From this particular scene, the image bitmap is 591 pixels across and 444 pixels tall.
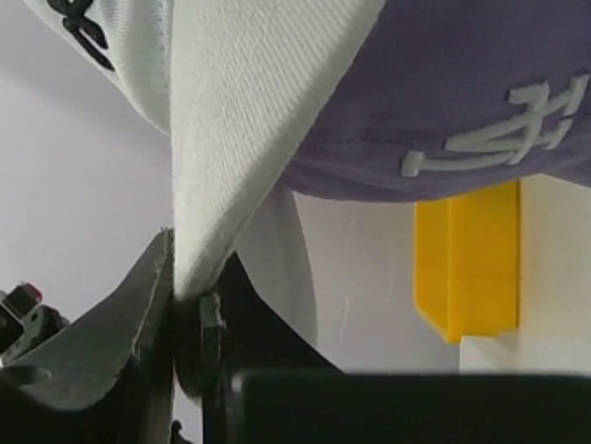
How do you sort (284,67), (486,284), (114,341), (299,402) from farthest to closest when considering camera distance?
1. (486,284)
2. (284,67)
3. (114,341)
4. (299,402)

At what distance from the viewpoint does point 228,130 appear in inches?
4.46

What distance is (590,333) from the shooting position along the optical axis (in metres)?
0.47

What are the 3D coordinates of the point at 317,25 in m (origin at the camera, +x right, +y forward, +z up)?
(0.003, 0.104, 0.030)

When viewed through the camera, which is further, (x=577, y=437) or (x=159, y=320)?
(x=159, y=320)

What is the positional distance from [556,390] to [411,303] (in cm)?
94.0

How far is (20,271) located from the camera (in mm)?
990

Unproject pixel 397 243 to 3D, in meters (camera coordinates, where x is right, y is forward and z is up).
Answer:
(0.137, 0.961, -0.028)

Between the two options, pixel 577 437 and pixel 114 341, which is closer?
pixel 577 437

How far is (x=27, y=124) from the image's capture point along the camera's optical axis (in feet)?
3.25

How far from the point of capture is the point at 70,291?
98.4 centimetres

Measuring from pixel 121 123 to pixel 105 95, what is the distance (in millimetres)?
50

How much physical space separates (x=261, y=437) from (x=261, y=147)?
7.8 cm

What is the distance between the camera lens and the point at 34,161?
0.99 m

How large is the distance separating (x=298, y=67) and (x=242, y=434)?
3.17 inches

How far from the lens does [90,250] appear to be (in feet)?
3.22

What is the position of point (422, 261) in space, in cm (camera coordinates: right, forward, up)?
(15.1, 85.5, -4.6)

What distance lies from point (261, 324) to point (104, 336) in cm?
2.1

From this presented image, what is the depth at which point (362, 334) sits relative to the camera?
96.3cm

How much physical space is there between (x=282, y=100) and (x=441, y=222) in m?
0.77

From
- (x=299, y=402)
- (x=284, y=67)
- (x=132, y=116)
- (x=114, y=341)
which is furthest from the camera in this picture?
(x=132, y=116)

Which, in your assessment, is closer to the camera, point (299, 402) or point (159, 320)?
point (299, 402)

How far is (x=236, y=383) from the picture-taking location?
0.114 ft
